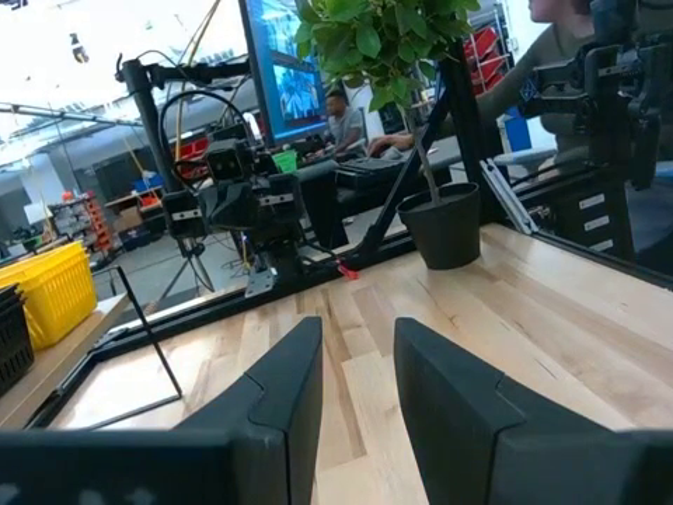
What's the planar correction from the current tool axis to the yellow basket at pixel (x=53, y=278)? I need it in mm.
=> 268 millimeters to the left; 114 millimeters down
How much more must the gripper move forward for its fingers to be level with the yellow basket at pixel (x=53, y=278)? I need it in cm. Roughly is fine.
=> 31 centimeters
